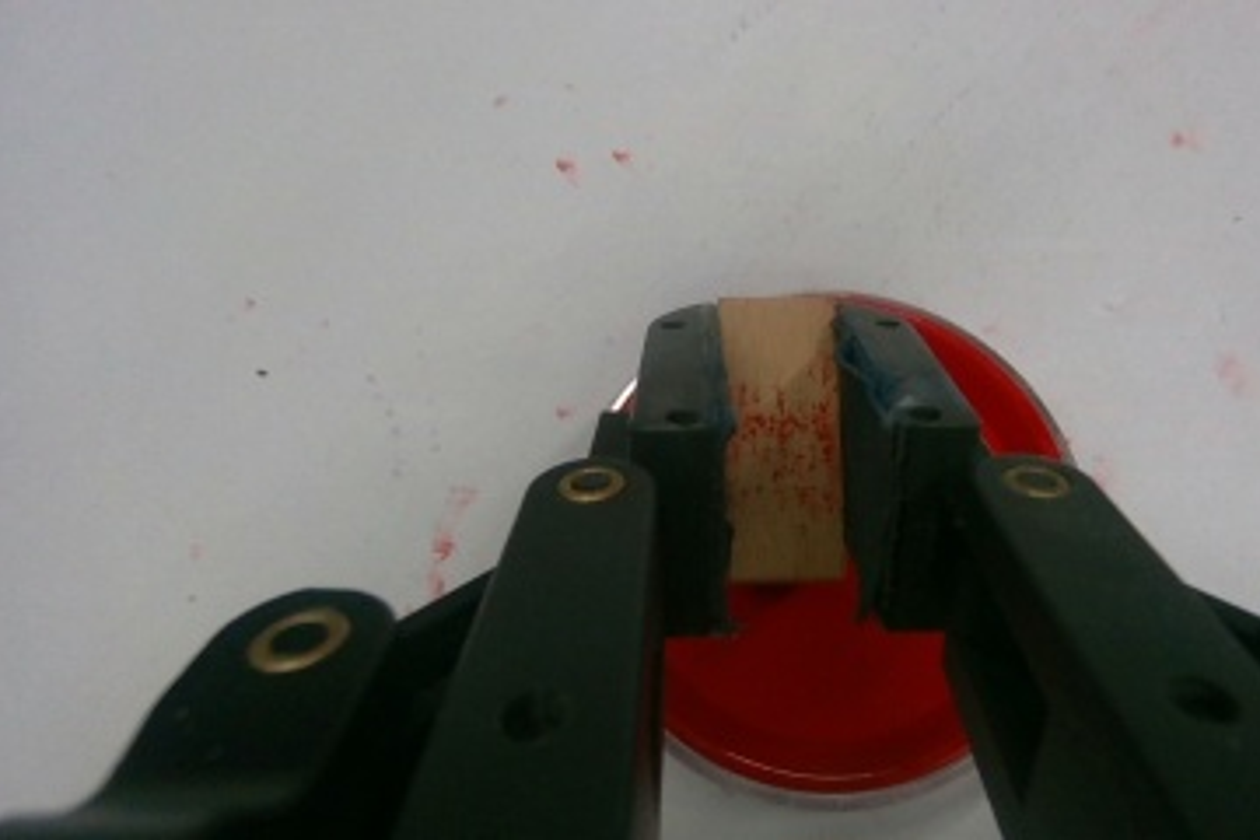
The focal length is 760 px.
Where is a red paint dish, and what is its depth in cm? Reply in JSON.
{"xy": [803, 701], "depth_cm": 11.1}
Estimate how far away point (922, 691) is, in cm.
11.0
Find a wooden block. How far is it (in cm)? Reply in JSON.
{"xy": [782, 463], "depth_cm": 10.3}
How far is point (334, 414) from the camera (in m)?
0.147
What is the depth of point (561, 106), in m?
0.162
